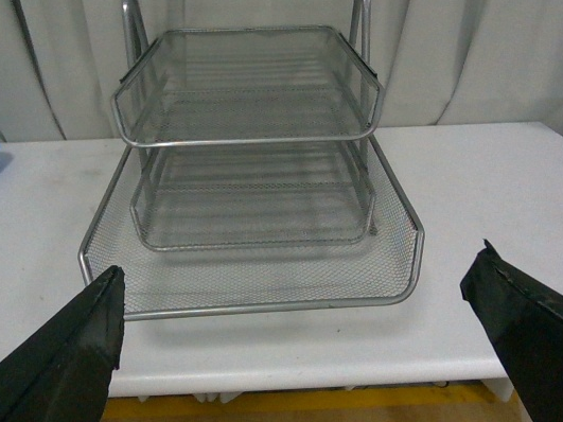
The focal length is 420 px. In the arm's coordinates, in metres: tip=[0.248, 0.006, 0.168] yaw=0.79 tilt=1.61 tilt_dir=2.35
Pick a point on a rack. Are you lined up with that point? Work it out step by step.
Rack: at (247, 140)
Where the gripper would land if it went straight down: below the picture
Gap right in the picture ≈ -0.009 m
Gap up in the picture ≈ 0.288 m
Picture right, in the arm's axes = (cos(yaw), sin(yaw)) = (cos(0.79), sin(0.79)) = (0.704, 0.710)
Picture up, in the arm's axes = (-sin(yaw), cos(yaw)) = (-0.710, 0.704)
Move = gap right × picture right + gap up × picture up = -0.009 × (0.704, 0.710) + 0.288 × (-0.710, 0.704) = (-0.211, 0.196) m
Target = tip + move = (0.248, 0.006) + (-0.211, 0.196) = (0.037, 0.202) m
Length of the move = √((-0.211)² + 0.196²) = 0.288 m
Lined up (within 0.02 m)? 0.288 ≥ 0.02, so no
